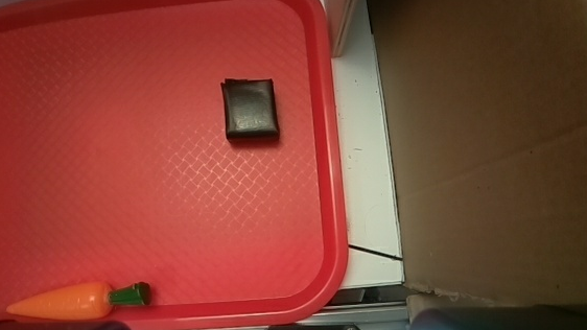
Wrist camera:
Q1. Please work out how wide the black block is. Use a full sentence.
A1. Side to side, the width of the black block is about 4.4 centimeters.

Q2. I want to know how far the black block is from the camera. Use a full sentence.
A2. Seen from the camera, the black block lies at a depth of 30.2 centimeters.

